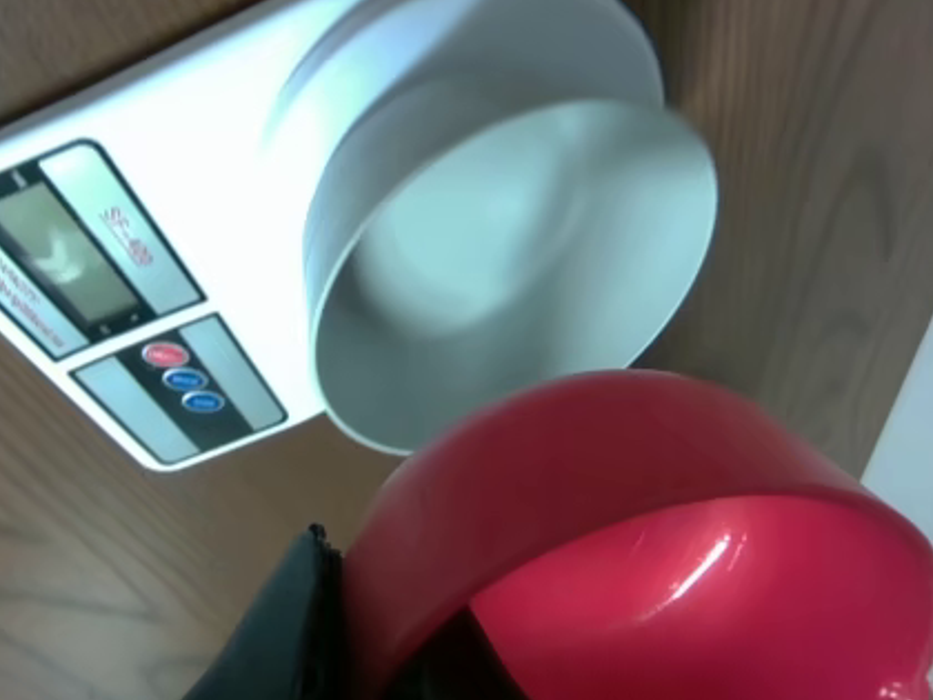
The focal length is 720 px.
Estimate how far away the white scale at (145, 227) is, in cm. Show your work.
True size ≈ 21.6 cm
Opposite edges: (43, 372), (658, 82)
Apparent size = √((658 − 43)² + (372 − 82)²) = 680 px
Depth = focal length × true size / apparent size = 720 × 21.6 / 680 = 22.9 cm
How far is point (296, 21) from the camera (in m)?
0.186
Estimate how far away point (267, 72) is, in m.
0.190
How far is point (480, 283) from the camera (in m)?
0.248
